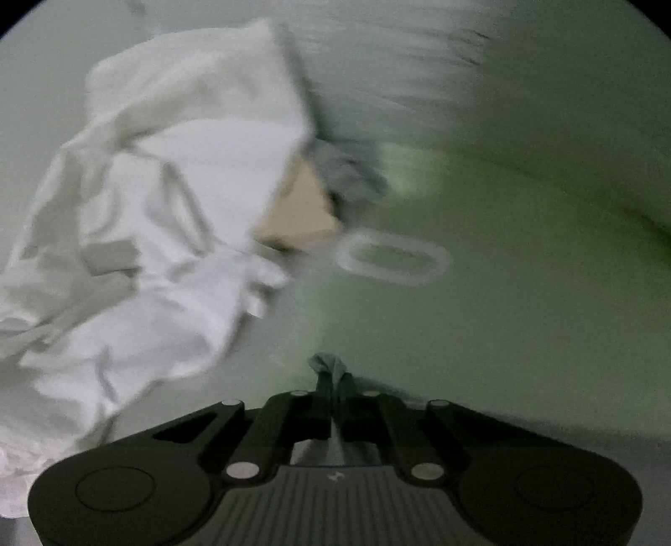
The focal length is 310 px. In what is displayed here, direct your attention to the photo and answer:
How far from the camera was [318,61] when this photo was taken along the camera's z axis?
20.9 cm

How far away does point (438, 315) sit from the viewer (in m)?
0.20

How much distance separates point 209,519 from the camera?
0.142 ft

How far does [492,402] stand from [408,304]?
8.5 centimetres

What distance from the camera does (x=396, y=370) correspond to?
0.18 meters

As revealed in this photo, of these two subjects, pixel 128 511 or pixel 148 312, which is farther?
pixel 148 312

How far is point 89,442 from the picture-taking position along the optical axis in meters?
0.16

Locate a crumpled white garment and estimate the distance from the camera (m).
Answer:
[147, 235], 0.224 m

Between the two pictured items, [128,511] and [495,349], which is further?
[495,349]

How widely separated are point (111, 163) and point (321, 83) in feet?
0.67

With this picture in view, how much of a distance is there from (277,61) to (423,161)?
0.16m

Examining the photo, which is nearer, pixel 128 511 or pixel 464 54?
pixel 128 511

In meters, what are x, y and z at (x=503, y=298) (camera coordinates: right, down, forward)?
(0.116, -0.003, 0.194)

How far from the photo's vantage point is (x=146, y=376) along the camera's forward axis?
18.2 centimetres

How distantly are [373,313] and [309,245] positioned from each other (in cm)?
9.1

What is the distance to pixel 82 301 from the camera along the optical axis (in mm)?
181

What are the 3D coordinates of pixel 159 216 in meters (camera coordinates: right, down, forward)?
(-0.146, -0.071, 0.226)

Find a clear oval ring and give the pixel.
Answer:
(392,258)

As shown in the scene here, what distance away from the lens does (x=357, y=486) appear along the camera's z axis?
55 mm

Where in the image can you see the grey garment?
(331, 366)
